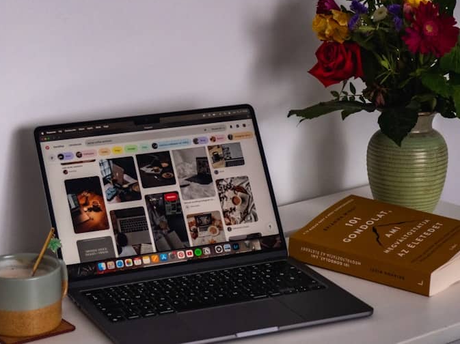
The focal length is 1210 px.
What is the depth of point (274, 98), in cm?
168.6
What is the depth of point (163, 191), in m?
1.49
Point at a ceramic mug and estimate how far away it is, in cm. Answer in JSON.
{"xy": [22, 294], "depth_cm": 127.5}
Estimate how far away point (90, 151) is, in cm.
146.7
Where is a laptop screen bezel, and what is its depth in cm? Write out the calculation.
Pixel: (154, 120)
Edges: (37, 147), (281, 226)
Span in pixels = √((281 − 37)² + (226 − 147)²) = 256 px
Actual span ≈ 31.5 cm
Distance = focal length × actual span / span in pixels = 1210 × 31.5 / 256 = 148.9 cm
